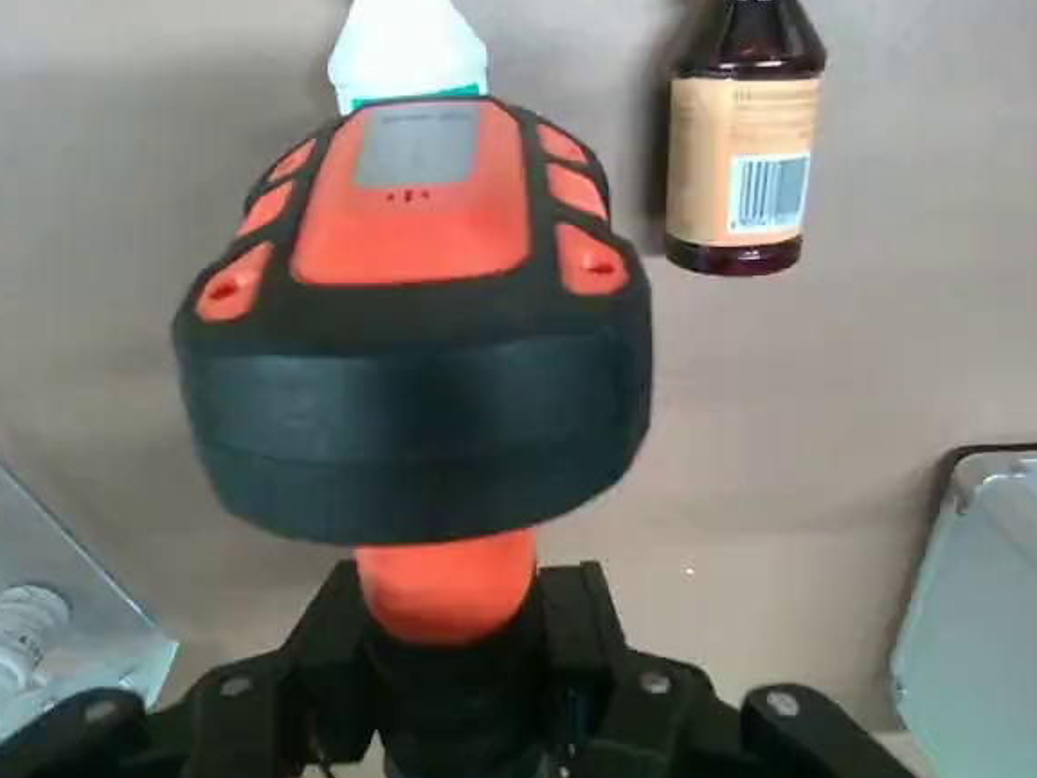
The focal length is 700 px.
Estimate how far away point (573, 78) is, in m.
0.224
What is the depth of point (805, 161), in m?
0.204
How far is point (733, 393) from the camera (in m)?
0.287
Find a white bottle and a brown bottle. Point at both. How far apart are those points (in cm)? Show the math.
White bottle: at (405, 44), depth ≈ 18.2 cm
Brown bottle: at (746, 81), depth ≈ 19.1 cm
Gap in the image plane ≈ 9.3 cm
Depth gap = 19.1 - 18.2 = 0.9 cm
Total distance = √(gap in the image plane² + depth gap²) = √(9.3² + 0.9²) = 9.3 cm
